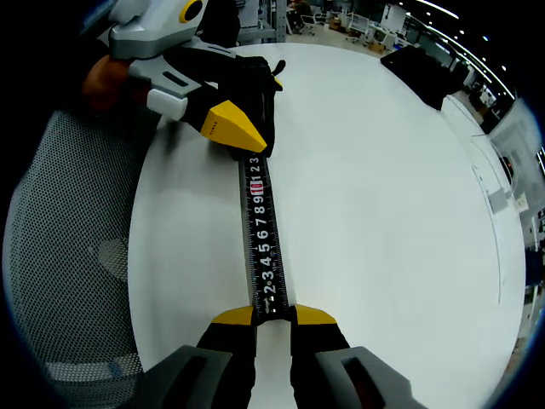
Camera-wise, the blade at (x=259, y=231) or the point at (x=394, y=164), which is closer? Answer in a sentence. The blade at (x=259, y=231) is nearer.
Depth estimate for the point at (x=300, y=94), please. Tell me briefly. Somewhere near 20.4 centimeters.
If you measured straight from the blade at (x=259, y=231) to the point at (x=152, y=213) with a ruler, what would you get? Answer in a sentence. It's about 11.2 centimeters.
Could you check if the point at (x=399, y=191) is closer to the camera than 9 centimeters? True or false? False
